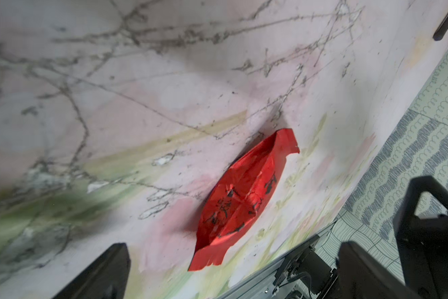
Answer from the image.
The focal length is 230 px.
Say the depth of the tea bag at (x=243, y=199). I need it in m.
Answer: 0.139 m.
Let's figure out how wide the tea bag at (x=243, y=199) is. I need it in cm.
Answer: 3.5 cm.
